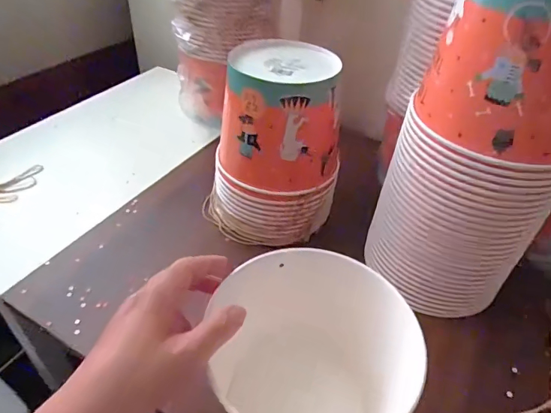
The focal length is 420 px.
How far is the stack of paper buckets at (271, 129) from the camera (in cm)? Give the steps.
Edge pixels: (296, 41), (261, 244)
Real size ≈ 26.2 cm
Size in the image = √((296 − 261)² + (244 − 41)²) = 206 px
Distance = focal length × real size ÷ size in the image = 420 × 26.2 ÷ 206 = 53.4 cm
